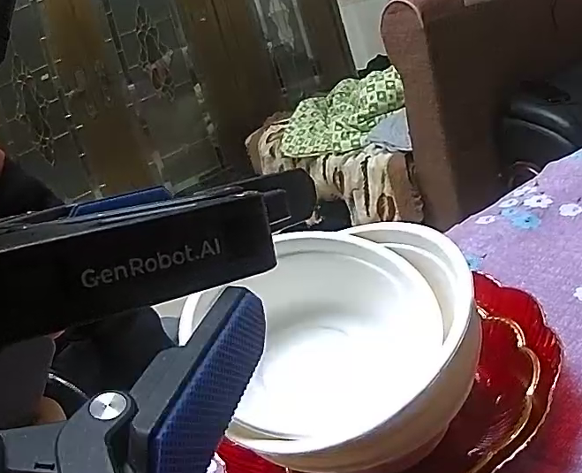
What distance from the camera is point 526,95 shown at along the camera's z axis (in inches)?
55.12

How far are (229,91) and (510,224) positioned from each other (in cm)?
295.7

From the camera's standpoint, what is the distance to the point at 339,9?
334.9 centimetres

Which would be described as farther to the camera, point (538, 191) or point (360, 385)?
point (538, 191)

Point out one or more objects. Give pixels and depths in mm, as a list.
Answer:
- bowls (342, 351): 288 mm

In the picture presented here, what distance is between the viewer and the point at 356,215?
2.05m

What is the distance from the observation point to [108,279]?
114 mm

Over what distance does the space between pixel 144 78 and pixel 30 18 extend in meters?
0.77

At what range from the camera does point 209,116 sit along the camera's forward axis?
3.20 meters

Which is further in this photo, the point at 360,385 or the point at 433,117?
the point at 433,117

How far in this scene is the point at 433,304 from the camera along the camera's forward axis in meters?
0.27

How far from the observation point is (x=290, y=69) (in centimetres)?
334.0

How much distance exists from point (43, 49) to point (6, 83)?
0.914ft

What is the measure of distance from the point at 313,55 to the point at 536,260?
3.21 meters

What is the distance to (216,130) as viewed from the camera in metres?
3.25

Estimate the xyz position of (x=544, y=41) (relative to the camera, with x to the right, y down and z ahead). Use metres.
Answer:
(0.755, -0.588, 1.437)

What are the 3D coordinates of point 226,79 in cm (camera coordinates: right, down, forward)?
(-41.4, -92.0, 318.1)
